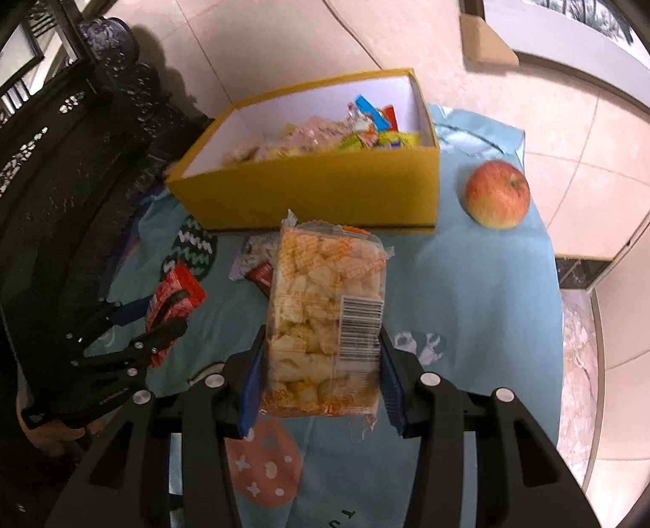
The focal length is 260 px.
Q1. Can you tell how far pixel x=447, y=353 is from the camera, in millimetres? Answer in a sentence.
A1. Pixel x=447, y=353 is at a depth of 212 mm.

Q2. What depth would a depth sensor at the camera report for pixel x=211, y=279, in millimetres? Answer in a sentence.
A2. From where the picture was taken, pixel x=211, y=279 is about 340 mm away.

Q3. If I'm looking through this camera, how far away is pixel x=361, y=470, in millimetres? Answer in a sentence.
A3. From the viewpoint of this photo, pixel x=361, y=470 is 175 mm away.

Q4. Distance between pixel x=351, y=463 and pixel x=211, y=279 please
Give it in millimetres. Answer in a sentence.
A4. The vector from pixel x=351, y=463 to pixel x=211, y=279 has a length of 288 mm.

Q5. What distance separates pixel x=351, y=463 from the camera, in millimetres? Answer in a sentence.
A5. Seen from the camera, pixel x=351, y=463 lies at a depth of 181 mm.

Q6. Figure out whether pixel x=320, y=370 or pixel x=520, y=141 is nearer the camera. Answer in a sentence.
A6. Between pixel x=520, y=141 and pixel x=320, y=370, the lens is nearest to pixel x=320, y=370.

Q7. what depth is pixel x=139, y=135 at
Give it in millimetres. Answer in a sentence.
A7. From where the picture was taken, pixel x=139, y=135 is about 441 mm away.

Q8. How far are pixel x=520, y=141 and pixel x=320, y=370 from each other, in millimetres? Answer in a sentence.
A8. The direct distance between pixel x=520, y=141 and pixel x=320, y=370 works out to 454 mm.

